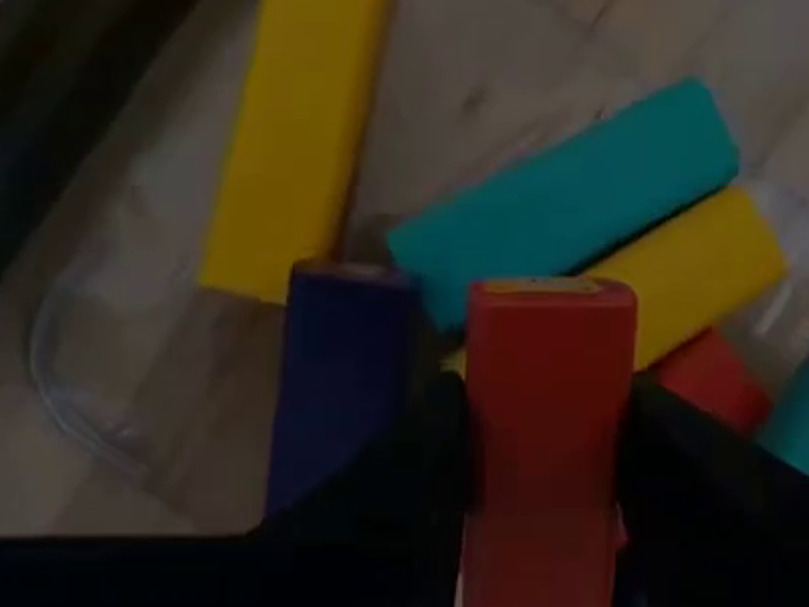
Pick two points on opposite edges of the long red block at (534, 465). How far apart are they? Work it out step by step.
Actual span ≈ 1.9 cm
Endpoints: (477, 464), (614, 467)
Span in pixels = √((614 − 477)² + (467 − 464)²) = 137 px
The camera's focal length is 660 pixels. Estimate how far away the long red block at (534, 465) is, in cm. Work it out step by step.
Depth = focal length × actual span ÷ span in pixels = 660 × 1.9 ÷ 137 = 9.2 cm
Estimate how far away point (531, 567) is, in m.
0.093
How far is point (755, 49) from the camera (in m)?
0.155
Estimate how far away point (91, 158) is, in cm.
14.2
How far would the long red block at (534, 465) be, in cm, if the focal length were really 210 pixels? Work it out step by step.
Depth = focal length × actual span ÷ span in pixels = 210 × 1.9 ÷ 137 = 2.9 cm
